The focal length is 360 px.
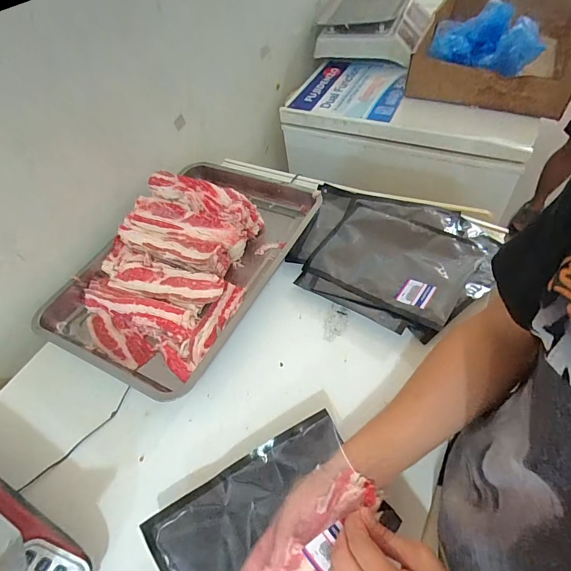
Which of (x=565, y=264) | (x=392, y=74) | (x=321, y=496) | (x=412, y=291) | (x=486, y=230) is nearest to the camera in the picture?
(x=565, y=264)

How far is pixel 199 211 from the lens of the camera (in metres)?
0.66

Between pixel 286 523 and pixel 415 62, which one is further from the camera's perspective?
pixel 415 62

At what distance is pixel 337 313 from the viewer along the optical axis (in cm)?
60.2

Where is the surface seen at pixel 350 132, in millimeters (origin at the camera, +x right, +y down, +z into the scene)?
(167, -392, 935)

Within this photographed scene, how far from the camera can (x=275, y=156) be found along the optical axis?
1.12 metres

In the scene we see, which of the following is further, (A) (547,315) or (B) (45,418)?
(B) (45,418)

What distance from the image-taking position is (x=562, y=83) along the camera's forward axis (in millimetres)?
790

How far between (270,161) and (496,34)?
639 mm

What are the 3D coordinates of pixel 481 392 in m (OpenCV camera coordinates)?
(0.225, 0.123, 0.419)

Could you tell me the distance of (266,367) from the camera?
0.56m

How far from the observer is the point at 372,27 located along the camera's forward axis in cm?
95.1

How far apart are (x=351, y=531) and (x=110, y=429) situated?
369mm

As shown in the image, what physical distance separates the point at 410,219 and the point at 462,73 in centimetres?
43.2

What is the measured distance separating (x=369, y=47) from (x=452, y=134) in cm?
37.9

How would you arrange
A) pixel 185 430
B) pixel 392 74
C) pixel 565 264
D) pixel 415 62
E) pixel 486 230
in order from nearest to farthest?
pixel 565 264
pixel 185 430
pixel 486 230
pixel 415 62
pixel 392 74

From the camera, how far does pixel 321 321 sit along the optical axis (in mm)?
599

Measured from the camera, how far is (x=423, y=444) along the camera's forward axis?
41.8cm

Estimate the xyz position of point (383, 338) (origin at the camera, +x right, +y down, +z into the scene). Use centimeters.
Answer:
(14.8, 8.0, 55.2)

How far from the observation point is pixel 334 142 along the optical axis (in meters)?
0.99

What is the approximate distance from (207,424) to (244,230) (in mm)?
339

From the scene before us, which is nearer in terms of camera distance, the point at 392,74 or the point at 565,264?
the point at 565,264

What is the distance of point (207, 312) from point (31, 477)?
12.88 inches
